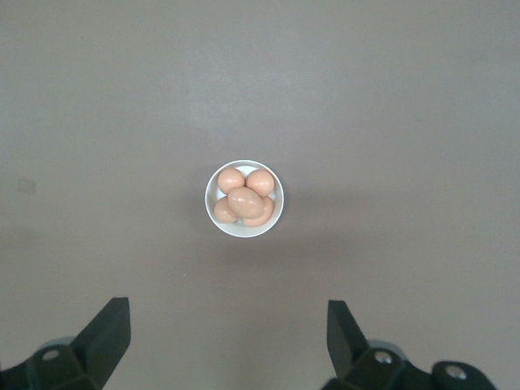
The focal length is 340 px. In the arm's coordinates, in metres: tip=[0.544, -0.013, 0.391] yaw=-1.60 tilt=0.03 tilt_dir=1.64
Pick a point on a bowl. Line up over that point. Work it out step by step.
Bowl: at (210, 198)
Spot straight below the gripper: (250, 200)
Offset right in the image ≈ -0.063 m
Offset up in the image ≈ -0.001 m
Image right, in the arm's axes = (cos(yaw), sin(yaw)) = (cos(-1.60), sin(-1.60)) = (-0.029, -1.000)
Image up, in the arm's axes = (-sin(yaw), cos(yaw)) = (1.000, -0.029)
Move = offset right · image right + offset up · image up = -0.063 · (-0.029, -1.000) + (-0.001) · (1.000, -0.029) = (0.001, 0.063) m
Goal = tip + move = (0.544, -0.013) + (0.001, 0.063) = (0.545, 0.050) m
Length of the move = √(0.001² + 0.063²) = 0.063 m
Lined up before the move (within 0.02 m)? 0.063 ≥ 0.02, so no
